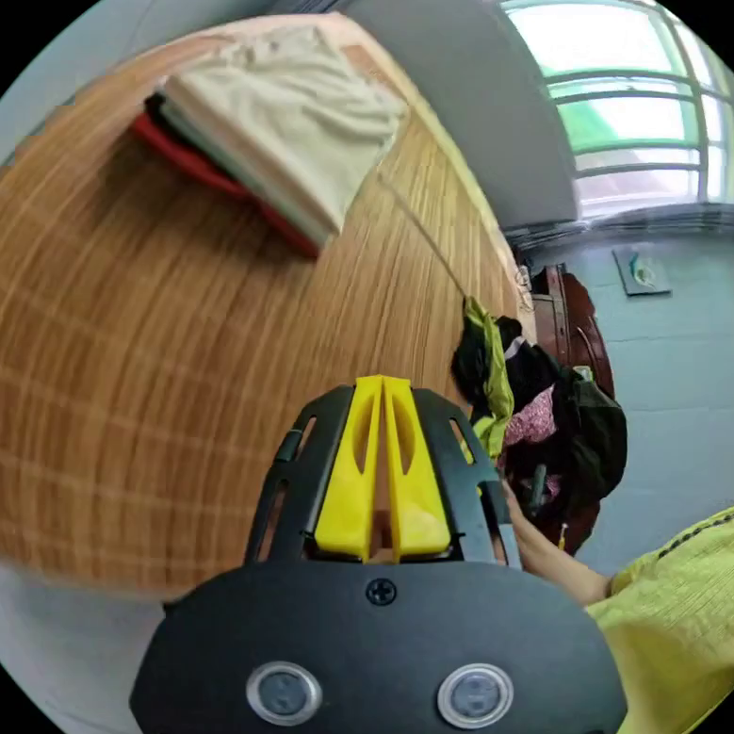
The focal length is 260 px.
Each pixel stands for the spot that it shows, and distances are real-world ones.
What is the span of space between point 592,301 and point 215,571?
2.670 metres

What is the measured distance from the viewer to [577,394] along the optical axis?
0.779 metres

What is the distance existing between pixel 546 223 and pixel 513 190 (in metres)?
0.486

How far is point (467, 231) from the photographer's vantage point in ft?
2.946

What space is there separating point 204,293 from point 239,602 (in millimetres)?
277

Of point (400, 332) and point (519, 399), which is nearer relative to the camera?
point (400, 332)

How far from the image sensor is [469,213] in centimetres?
96.9

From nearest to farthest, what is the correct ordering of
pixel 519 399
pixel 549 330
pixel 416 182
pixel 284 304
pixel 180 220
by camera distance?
pixel 180 220 → pixel 284 304 → pixel 416 182 → pixel 519 399 → pixel 549 330

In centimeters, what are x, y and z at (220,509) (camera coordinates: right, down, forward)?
(-15.5, 14.5, 23.0)

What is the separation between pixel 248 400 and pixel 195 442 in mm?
72

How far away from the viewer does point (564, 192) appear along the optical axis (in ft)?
5.033

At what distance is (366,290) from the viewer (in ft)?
1.412

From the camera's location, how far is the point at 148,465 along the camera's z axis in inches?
7.27

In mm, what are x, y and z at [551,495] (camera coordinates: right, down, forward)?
(658, 451, 736)

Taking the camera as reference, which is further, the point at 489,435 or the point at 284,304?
the point at 489,435

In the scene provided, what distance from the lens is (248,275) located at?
28.1 cm

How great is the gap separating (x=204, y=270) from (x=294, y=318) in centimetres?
12.2

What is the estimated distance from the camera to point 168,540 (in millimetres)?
180

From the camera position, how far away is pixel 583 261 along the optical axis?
6.028ft

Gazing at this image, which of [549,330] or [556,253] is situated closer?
[549,330]

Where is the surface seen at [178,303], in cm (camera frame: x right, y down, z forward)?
(-18.5, -6.4, 22.1)

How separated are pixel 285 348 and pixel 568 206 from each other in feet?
8.630

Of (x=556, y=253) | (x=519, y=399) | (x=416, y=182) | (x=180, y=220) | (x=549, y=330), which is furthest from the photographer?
(x=556, y=253)
